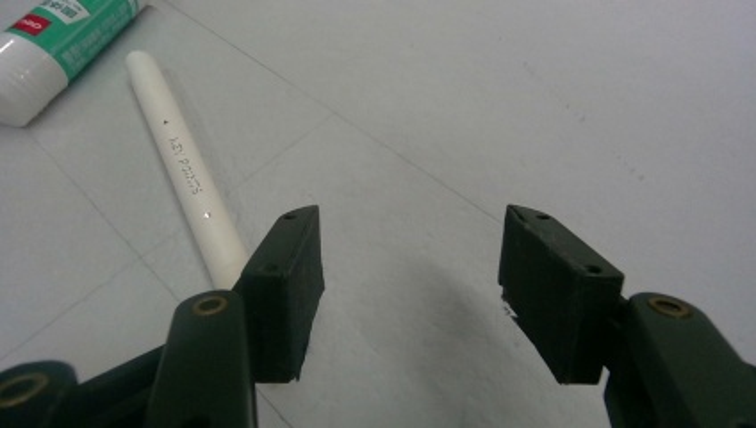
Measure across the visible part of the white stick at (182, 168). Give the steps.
Actual span ≈ 1.4 cm
Edge pixels: (167, 175), (204, 160)
Span in the image = √((204 - 167)² + (175 - 160)²) = 40 px
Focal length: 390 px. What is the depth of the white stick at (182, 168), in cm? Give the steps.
Depth = focal length × actual span / span in the image = 390 × 1.4 / 40 = 13.7 cm
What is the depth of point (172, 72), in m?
0.178
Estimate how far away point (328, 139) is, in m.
0.159
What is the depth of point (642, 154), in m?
0.161
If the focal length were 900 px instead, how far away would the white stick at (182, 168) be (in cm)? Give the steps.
Depth = focal length × actual span / span in the image = 900 × 1.4 / 40 = 31.5 cm
